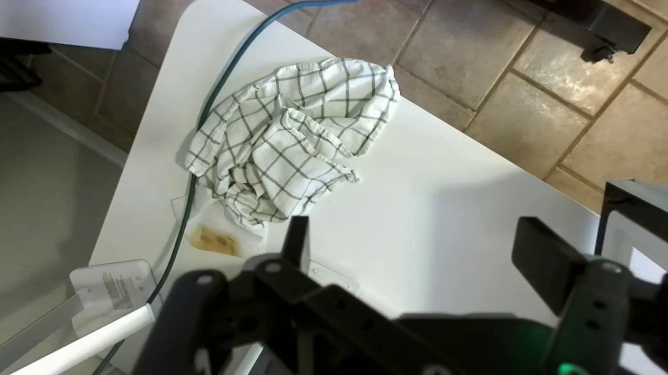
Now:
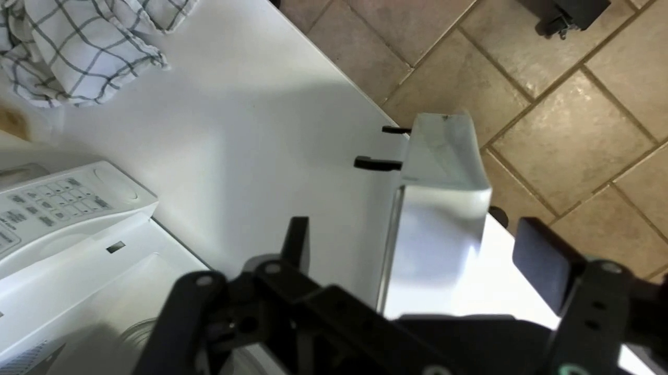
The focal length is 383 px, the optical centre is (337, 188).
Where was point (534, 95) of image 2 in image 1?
[592, 112]
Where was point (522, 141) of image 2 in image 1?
[589, 155]
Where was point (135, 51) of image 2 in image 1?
[335, 174]
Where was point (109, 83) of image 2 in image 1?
[310, 200]
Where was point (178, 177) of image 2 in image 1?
[372, 262]
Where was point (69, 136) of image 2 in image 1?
[272, 246]
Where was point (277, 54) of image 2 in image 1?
[451, 155]
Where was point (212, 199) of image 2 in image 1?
[403, 275]
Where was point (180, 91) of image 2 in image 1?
[370, 196]
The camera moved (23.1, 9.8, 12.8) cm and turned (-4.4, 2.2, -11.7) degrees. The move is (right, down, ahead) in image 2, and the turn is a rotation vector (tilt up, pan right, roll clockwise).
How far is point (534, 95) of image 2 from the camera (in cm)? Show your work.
In image 1: (592, 112)
Lens distortion: small
Corrected for the turn = (592, 112) rotated by (4.4, -2.2, 11.7) degrees = (587, 135)
Parallax in x = 587 − 534 = 53 px
Pixels from centre = 587 − 337 = 250 px
Depth = (focal length × move right − pixels from centre × move ahead) / parallax = (383 × 23.1 − 250 × 12.8) / 53 = (8847.3 − 3200) / 53 = 5647.3 / 53 = 106.6 cm
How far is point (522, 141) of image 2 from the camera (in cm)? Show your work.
In image 1: (589, 155)
Lens distortion: small
Corrected for the turn = (589, 155) rotated by (4.4, -2.2, 11.7) degrees = (574, 176)
Parallax in x = 574 − 522 = 52 px
Pixels from centre = 574 − 337 = 237 px
Depth = (focal length × move right − pixels from centre × move ahead) / parallax = (383 × 23.1 − 237 × 12.8) / 52 = (8847.3 − 3033.6) / 52 = 5813.7 / 52 = 111.8 cm
